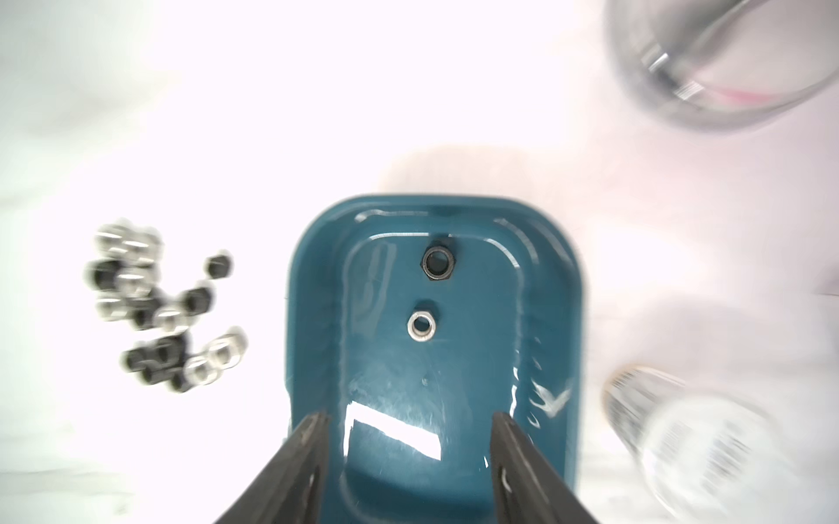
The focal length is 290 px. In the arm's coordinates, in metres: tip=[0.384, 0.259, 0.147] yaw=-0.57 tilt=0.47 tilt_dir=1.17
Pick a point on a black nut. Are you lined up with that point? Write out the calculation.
Black nut: pixel (438, 259)
Spot straight below the gripper: (428, 335)
Gap right in the picture: about 0.007 m
Gap up in the picture: about 0.052 m
Picture right, in the arm's axes = (cos(yaw), sin(yaw)) = (cos(-0.57), sin(-0.57)) = (0.842, -0.540)
Picture up, in the arm's axes = (-sin(yaw), cos(yaw)) = (0.540, 0.842)
Move = gap right * picture right + gap up * picture up = 0.007 * (0.842, -0.540) + 0.052 * (0.540, 0.842) = (0.034, 0.040) m
Target = tip + move = (0.384, 0.259) + (0.034, 0.040) = (0.418, 0.299) m
Length of the move = sqrt(0.034^2 + 0.040^2) = 0.052 m
Lined up (within 0.02 m)? 0.052 >= 0.02, so no
